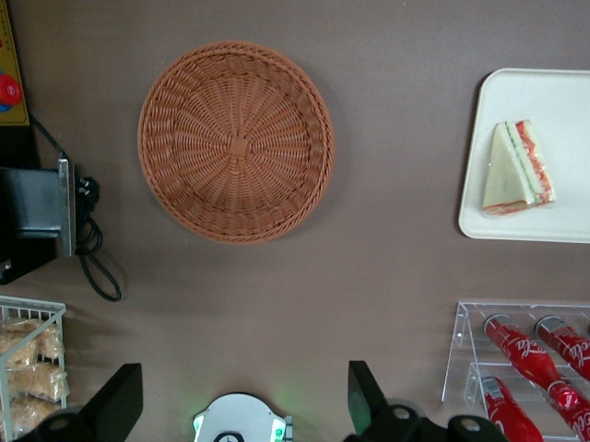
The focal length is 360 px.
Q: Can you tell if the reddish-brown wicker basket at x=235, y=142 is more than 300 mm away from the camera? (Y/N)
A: Y
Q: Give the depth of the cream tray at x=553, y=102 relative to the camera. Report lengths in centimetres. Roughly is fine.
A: about 54 cm
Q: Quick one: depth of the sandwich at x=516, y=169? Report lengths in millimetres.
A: about 508 mm
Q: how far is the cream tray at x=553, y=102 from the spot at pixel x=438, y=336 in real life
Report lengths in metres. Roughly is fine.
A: about 0.43 m
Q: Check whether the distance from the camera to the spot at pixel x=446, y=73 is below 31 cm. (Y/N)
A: N
